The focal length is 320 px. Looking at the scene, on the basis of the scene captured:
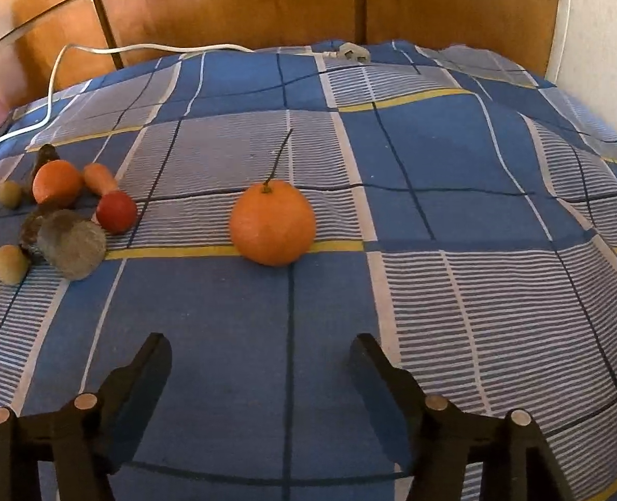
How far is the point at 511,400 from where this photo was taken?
10.7 centimetres

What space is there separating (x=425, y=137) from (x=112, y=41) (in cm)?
48.7

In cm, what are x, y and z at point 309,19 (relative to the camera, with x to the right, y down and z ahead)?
(1.5, -33.6, 37.7)

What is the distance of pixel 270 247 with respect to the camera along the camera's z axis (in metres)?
0.138

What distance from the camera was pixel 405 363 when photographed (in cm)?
12.1

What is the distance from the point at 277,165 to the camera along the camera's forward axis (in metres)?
0.207

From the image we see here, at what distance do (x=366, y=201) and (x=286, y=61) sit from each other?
0.647ft

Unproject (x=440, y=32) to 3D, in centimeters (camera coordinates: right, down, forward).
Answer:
(22.6, -34.1, 38.9)

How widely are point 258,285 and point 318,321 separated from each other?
3.3cm

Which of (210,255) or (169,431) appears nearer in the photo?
(169,431)

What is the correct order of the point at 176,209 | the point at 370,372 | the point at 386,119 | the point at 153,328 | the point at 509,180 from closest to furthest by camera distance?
the point at 370,372
the point at 153,328
the point at 176,209
the point at 509,180
the point at 386,119

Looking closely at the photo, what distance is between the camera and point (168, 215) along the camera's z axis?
17.9 centimetres

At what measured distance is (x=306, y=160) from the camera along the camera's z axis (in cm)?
21.1

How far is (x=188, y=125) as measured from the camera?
24.9 cm

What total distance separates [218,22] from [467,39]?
0.398 metres

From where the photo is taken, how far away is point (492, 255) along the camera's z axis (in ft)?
0.521

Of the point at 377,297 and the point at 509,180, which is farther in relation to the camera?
the point at 509,180

